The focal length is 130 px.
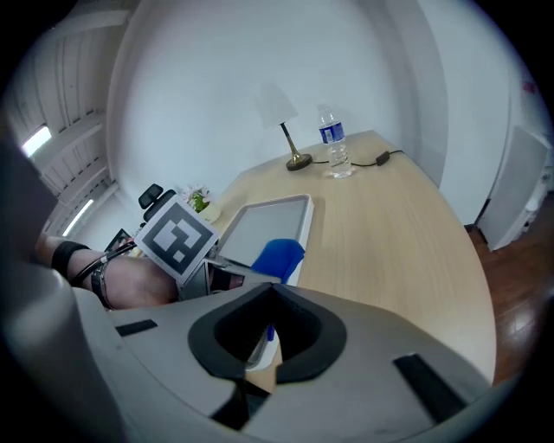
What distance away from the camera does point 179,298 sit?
0.360 ft

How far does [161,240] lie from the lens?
10.0cm

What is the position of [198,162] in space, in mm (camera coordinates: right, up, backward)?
(-735, 556, -1102)

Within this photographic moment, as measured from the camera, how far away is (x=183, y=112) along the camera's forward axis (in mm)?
772

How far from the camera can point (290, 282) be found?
0.677 feet

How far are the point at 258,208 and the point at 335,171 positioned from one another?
281 mm

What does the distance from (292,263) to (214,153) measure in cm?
115.6

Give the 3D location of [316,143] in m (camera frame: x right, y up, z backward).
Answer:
(0.263, 0.482, -0.734)

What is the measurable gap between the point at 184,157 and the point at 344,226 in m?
1.512

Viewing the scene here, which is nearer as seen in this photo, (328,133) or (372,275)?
(372,275)

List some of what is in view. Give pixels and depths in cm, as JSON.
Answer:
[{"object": "tray", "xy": [268, 220], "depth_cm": 36.8}, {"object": "cloth", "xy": [280, 255], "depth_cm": 20.6}]

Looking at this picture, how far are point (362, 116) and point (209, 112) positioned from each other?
3.368ft

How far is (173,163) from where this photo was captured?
4.004 feet

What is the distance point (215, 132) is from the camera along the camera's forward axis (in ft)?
2.827

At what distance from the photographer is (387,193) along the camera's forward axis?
25.3 centimetres

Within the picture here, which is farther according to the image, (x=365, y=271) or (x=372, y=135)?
(x=372, y=135)

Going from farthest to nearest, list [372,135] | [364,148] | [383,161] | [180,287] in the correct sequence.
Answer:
[372,135]
[364,148]
[383,161]
[180,287]

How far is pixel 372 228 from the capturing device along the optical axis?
0.218 metres
